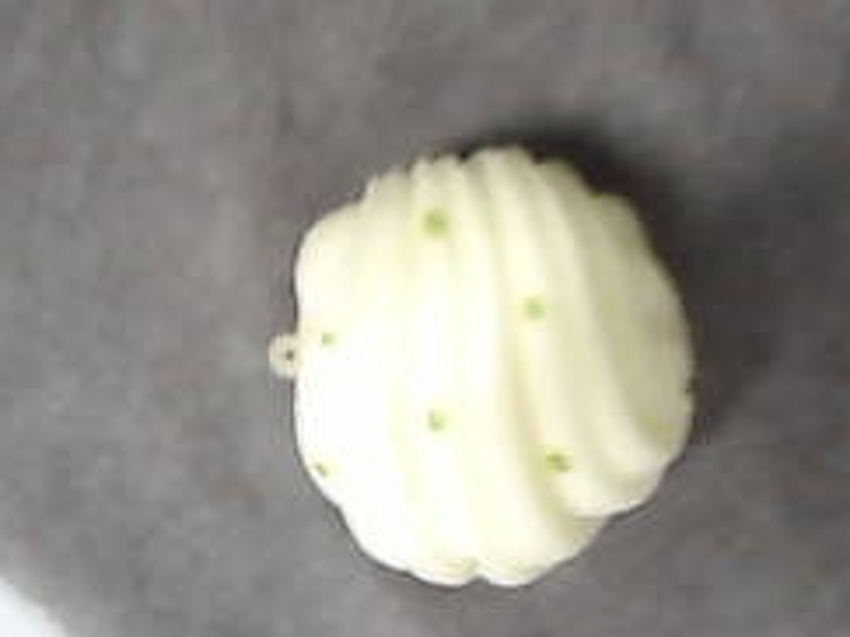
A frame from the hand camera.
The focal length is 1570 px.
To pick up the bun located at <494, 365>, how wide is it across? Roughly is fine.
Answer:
2 in
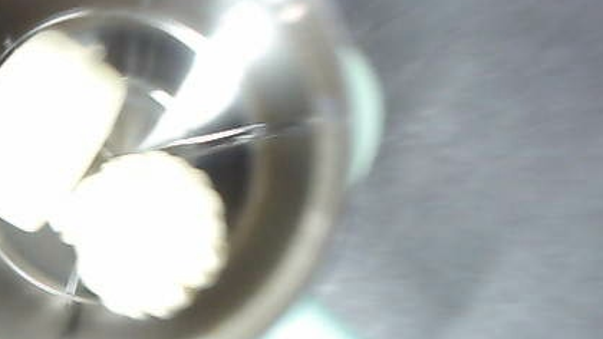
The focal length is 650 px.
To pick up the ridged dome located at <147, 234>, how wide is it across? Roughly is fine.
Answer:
2 in
